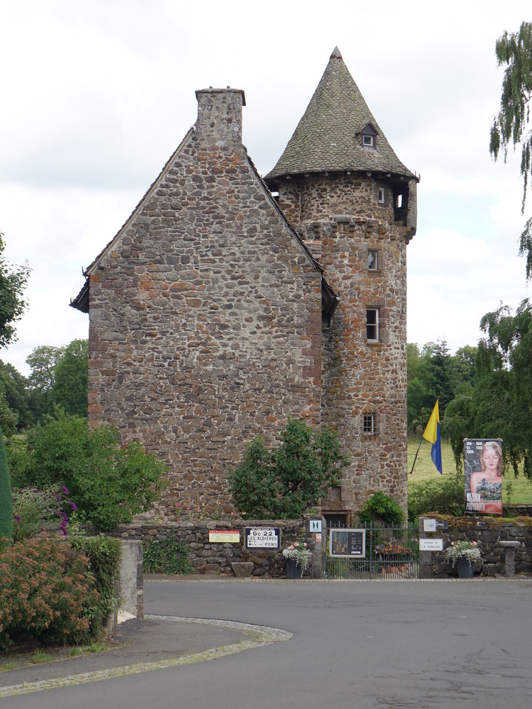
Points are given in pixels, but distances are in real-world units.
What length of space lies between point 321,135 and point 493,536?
16.0 m

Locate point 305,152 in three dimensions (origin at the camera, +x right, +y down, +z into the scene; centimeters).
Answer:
(134, -692, 3191)

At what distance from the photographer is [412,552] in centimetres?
2322

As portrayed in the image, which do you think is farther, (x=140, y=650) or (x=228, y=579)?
(x=228, y=579)

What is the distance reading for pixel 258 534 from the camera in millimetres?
21641

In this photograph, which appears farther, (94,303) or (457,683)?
(94,303)

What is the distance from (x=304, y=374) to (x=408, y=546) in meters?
5.73

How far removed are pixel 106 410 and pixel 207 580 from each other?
714cm

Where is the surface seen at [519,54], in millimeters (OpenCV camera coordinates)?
(8133, -9611, 29906)

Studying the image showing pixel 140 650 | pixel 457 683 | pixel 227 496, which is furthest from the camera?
pixel 227 496

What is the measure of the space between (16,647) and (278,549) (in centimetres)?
1068

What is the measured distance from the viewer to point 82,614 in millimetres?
12289

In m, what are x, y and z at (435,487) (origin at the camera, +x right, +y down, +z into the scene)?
(7.10, 5.57, 39.00)

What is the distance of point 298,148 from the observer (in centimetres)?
3241

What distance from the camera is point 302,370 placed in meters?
26.5

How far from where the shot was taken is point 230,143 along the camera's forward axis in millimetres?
26922

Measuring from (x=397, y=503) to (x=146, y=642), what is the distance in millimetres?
19026

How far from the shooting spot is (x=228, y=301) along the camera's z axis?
26.7 meters

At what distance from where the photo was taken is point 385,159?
31.7 meters

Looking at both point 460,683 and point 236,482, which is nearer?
point 460,683

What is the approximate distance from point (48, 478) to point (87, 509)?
1.14m

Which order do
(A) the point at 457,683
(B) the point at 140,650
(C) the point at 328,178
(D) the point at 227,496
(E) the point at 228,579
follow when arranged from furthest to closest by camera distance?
(C) the point at 328,178 > (D) the point at 227,496 > (E) the point at 228,579 > (B) the point at 140,650 > (A) the point at 457,683

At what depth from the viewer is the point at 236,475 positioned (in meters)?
24.1
